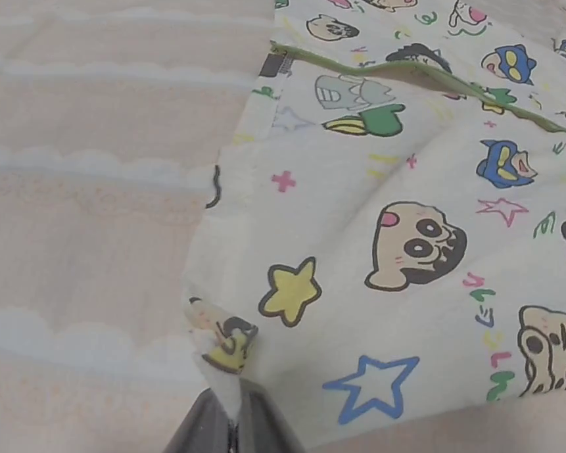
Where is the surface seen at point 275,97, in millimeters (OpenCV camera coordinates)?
(-3, -70, 179)

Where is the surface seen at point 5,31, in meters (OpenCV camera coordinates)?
(-0.212, -0.154, 0.187)

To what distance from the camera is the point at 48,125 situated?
14.1 cm

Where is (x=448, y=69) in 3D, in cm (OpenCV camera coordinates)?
(12.2, -11.1, 22.4)

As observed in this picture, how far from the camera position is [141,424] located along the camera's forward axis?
8.5 cm

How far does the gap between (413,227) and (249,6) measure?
22.4 cm

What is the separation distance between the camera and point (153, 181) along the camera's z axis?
0.135 metres

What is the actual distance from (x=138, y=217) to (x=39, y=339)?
0.057 meters

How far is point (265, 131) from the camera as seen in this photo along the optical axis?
0.162 metres

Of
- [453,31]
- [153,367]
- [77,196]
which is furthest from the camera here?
[453,31]

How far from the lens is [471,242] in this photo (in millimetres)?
126

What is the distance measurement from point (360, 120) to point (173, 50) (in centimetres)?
12.7

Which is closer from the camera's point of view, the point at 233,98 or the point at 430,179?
the point at 430,179

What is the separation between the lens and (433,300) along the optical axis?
0.355 ft

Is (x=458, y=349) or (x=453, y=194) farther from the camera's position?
(x=453, y=194)

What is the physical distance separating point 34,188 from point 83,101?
2.43 inches

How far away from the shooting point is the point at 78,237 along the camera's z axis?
113mm

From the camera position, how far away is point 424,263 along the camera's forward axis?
0.117m

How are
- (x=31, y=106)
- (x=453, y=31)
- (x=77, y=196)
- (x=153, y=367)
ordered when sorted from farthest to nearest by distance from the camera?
1. (x=453, y=31)
2. (x=31, y=106)
3. (x=77, y=196)
4. (x=153, y=367)

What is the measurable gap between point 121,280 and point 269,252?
0.170ft

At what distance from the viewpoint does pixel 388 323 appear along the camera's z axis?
0.339 feet

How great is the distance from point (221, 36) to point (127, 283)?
182 millimetres

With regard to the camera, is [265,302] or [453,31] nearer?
[265,302]
